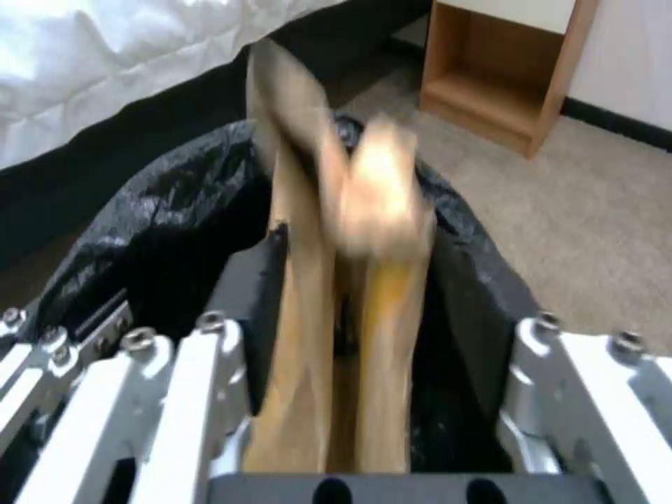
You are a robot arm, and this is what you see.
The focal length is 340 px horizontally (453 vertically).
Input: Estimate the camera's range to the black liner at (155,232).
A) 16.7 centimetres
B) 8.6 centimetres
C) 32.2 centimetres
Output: A) 16.7 centimetres
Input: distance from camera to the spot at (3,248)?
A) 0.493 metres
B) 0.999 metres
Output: A) 0.493 metres
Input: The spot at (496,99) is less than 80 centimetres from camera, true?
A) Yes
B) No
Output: B) No
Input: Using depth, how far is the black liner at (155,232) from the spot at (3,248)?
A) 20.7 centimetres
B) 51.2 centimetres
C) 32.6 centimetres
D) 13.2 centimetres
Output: B) 51.2 centimetres
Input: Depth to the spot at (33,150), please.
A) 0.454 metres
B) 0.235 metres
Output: A) 0.454 metres
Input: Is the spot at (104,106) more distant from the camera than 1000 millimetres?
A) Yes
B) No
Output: B) No
